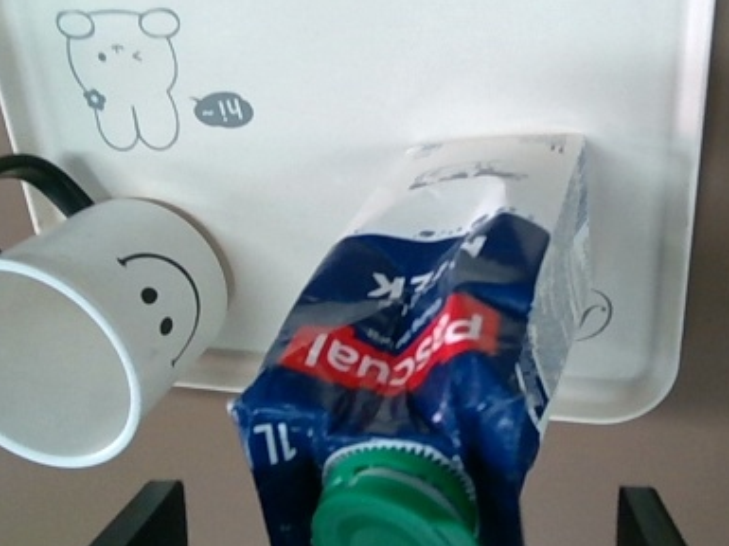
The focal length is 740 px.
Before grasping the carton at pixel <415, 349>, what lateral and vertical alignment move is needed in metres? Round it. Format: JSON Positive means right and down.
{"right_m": 0.00, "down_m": -0.04}
